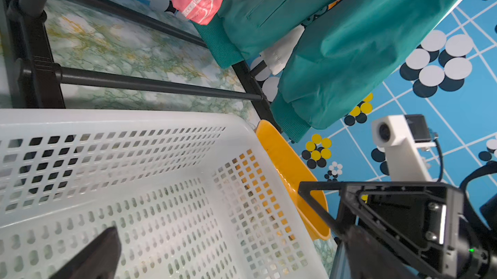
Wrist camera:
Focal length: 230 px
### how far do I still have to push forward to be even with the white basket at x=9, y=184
Roughly 6.5 cm.

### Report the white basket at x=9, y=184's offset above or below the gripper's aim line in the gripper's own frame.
Down by 3.4 cm.

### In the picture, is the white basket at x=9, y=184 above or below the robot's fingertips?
Above.

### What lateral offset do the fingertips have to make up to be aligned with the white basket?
Left by 16.0 cm.

